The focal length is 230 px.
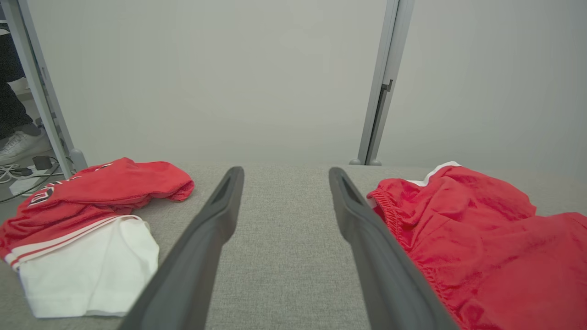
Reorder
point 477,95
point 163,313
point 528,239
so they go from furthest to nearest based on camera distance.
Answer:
point 477,95
point 528,239
point 163,313

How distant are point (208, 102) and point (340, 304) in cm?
63.5

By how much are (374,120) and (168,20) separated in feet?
2.14

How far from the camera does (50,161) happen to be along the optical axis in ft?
3.55

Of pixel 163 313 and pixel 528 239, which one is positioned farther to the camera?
pixel 528 239

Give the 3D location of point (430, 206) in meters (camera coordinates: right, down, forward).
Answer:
(0.168, 0.056, 0.271)

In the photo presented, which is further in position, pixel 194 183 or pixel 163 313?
pixel 194 183

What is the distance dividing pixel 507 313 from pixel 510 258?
63mm

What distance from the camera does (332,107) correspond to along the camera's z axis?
0.68 metres

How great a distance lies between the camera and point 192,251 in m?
0.07

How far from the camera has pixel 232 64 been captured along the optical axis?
621 mm

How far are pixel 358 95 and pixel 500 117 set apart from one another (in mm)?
468

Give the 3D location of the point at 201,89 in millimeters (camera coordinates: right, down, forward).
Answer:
(-270, -211, 651)

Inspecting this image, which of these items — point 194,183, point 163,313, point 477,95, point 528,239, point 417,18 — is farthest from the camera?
point 477,95

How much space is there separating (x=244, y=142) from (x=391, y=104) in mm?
475

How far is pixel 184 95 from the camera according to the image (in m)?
0.66

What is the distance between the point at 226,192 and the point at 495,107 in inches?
35.29

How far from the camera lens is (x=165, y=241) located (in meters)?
0.25

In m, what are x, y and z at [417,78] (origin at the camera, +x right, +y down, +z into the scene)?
(0.360, -0.240, 0.638)

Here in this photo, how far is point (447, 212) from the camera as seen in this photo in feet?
0.85

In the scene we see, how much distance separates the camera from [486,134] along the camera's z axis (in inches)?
27.99

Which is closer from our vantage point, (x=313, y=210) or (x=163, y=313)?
(x=163, y=313)

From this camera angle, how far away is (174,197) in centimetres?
31.3
